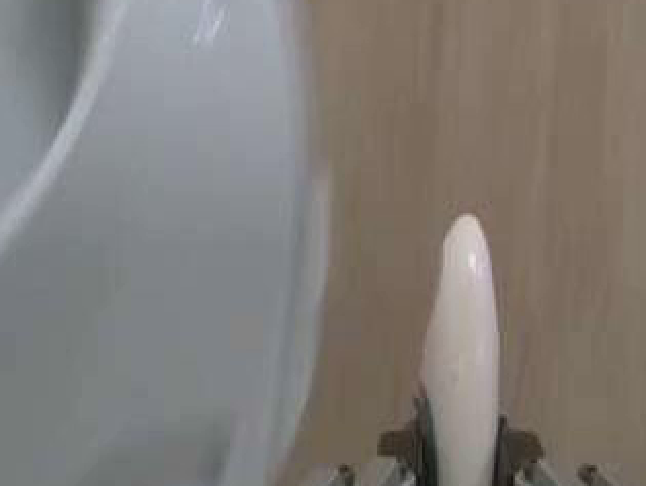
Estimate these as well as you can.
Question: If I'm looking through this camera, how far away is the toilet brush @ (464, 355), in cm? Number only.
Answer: 17.1

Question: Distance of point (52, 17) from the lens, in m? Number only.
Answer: 0.253

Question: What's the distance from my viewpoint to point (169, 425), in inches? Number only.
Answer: 10.5

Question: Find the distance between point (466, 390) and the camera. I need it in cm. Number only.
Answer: 16.9

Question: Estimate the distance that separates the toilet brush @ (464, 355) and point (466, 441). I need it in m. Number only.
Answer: 0.017

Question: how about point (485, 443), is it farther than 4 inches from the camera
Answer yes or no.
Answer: yes

